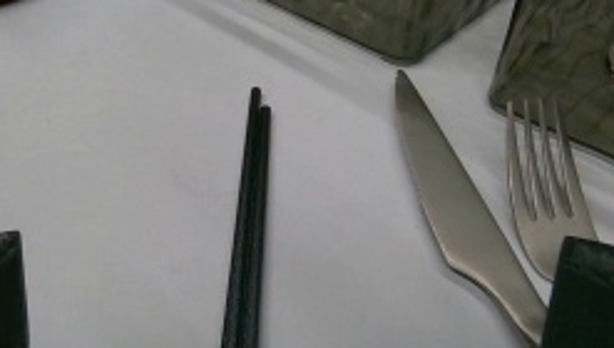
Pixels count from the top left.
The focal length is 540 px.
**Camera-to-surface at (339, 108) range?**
23.0 cm

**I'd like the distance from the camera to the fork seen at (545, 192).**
19.7 cm

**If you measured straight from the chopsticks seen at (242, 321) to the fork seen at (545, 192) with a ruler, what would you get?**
11.3 cm

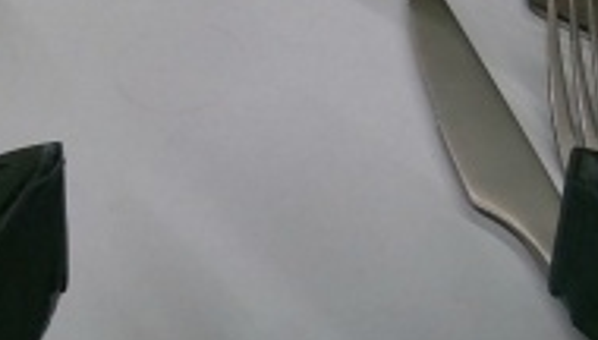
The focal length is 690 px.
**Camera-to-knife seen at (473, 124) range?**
18.2 cm

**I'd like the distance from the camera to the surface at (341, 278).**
15.5 cm

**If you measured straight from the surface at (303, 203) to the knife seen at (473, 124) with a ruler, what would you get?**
5.1 cm

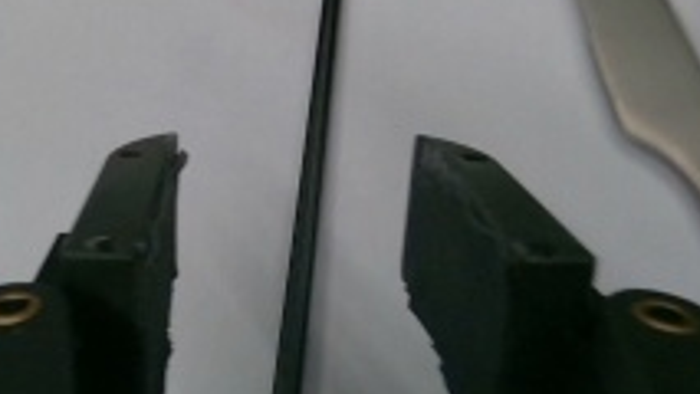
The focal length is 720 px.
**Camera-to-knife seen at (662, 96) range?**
16.7 cm

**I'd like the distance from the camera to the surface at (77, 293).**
6.9 cm

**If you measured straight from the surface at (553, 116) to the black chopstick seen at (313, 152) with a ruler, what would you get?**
5.4 cm

